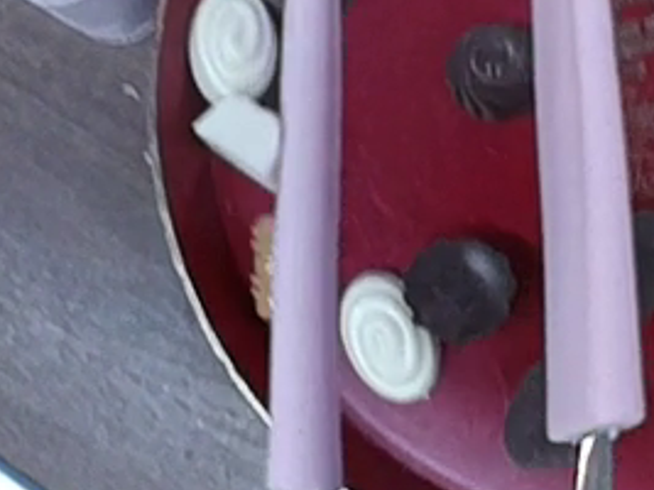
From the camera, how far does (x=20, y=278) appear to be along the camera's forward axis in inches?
10.84

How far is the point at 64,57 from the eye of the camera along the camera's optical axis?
0.901 ft

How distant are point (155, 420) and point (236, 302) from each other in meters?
0.05

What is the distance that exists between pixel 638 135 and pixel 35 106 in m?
0.20

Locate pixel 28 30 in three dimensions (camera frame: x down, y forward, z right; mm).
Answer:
(-75, 278, -108)

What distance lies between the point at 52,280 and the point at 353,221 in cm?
10.6

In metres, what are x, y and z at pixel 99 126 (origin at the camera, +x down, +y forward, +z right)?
(-0.039, 0.271, -0.077)

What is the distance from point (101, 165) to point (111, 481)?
0.10 metres

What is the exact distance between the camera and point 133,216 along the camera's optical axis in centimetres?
26.7

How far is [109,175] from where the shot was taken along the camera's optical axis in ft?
0.88

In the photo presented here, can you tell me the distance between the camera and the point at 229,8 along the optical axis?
24.0 centimetres

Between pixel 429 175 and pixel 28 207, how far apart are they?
5.41 inches

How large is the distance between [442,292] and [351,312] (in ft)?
0.09

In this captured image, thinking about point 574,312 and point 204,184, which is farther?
point 204,184

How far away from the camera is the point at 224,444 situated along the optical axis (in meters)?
0.26

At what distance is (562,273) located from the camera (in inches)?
3.00

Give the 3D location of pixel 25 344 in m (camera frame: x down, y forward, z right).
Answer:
(0.034, 0.274, -0.104)

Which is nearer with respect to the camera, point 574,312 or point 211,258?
point 574,312

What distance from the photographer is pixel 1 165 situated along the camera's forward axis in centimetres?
27.8

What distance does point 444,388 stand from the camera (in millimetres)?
242
